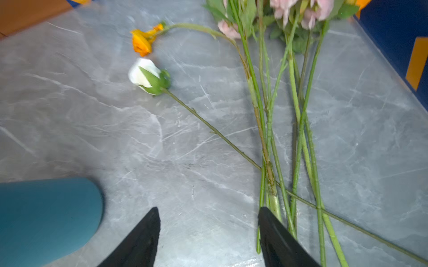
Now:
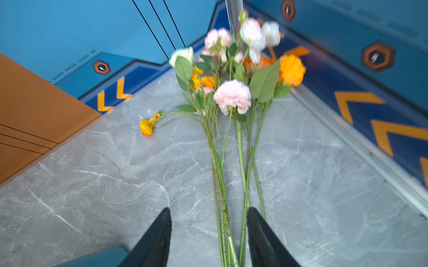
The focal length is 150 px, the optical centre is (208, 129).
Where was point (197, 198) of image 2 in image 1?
[201, 138]
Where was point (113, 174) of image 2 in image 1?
[84, 89]
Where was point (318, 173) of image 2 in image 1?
[371, 136]
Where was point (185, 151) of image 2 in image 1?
[192, 76]
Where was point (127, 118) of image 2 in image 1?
[111, 17]
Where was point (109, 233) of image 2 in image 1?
[74, 160]
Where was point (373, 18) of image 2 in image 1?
out of view
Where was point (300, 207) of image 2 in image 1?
[338, 171]
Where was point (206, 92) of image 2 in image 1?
out of view
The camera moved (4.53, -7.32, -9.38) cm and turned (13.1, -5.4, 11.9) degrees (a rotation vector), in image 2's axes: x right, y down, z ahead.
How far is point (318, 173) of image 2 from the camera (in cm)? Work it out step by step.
Same point in image 1: (371, 136)
Lens distortion: small
Without the rotation = (371, 136) rotated by (-13.1, 5.4, -11.9) degrees = (409, 133)
Disparity in x = 409 − 318 = 91 px
Pixels from centre = 409 − 208 = 201 px
Depth = (focal length × move right − pixels from centre × move ahead) ÷ disparity = (150 × 4.53 − 201 × (-9.38)) ÷ 91 = (679.5 − (-1885.38)) ÷ 91 = 2564.88 ÷ 91 = 28.2 cm
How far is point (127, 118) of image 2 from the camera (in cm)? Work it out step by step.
Same point in image 1: (111, 17)
Lens distortion: small, but non-square pixels can throw off triangulation
Depth ≈ 49.9 cm
